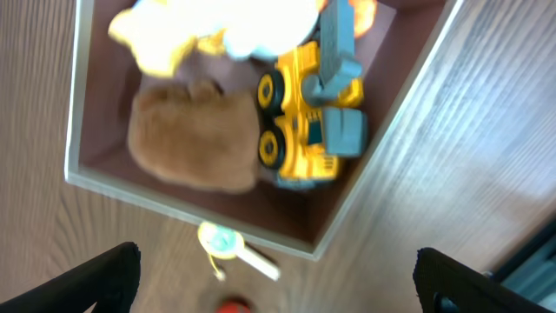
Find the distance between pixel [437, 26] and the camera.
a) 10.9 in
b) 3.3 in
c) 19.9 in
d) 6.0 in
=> d) 6.0 in
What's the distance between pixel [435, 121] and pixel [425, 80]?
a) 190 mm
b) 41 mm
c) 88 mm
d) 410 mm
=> b) 41 mm
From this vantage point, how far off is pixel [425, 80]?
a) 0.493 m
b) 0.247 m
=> b) 0.247 m
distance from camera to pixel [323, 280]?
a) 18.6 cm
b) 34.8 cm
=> b) 34.8 cm
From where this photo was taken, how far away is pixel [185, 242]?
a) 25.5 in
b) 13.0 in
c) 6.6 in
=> b) 13.0 in
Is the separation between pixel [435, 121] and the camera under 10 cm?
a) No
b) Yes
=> a) No
